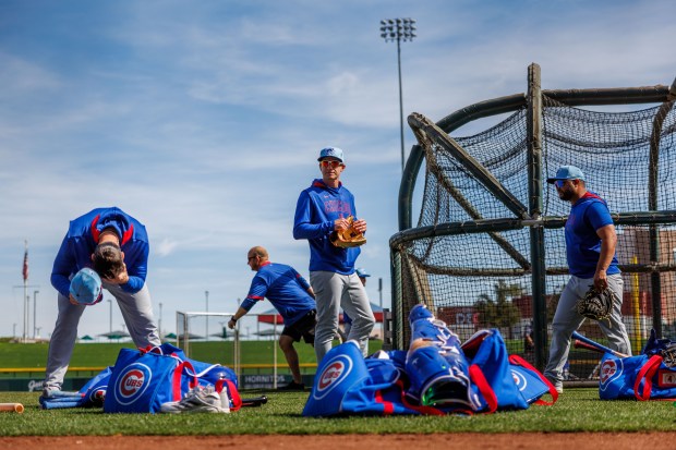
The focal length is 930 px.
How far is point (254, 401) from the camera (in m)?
7.633
